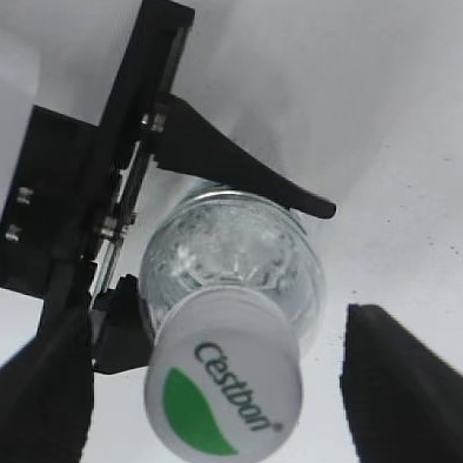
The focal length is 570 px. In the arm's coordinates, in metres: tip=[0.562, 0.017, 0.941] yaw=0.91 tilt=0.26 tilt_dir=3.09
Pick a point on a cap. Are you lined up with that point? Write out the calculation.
Cap: pixel (223, 394)
Spot straight below the gripper: (219, 352)
Offset right in the picture ≈ 0.001 m
Offset up in the picture ≈ -0.007 m
Picture right, in the arm's axes = (cos(yaw), sin(yaw)) = (cos(0.91), sin(0.91)) = (0.614, 0.790)
Picture up, in the arm's axes = (-sin(yaw), cos(yaw)) = (-0.790, 0.614)
Move = offset right × picture right + offset up × picture up = 0.001 × (0.614, 0.790) + (-0.007) × (-0.790, 0.614) = (0.006, -0.004) m
Target = tip + move = (0.562, 0.017) + (0.006, -0.004) = (0.568, 0.013) m
Distance to move = √(0.006² + (-0.004)²) = 0.007 m
Lined up (within 0.02 m)? 0.007 < 0.02, so yes
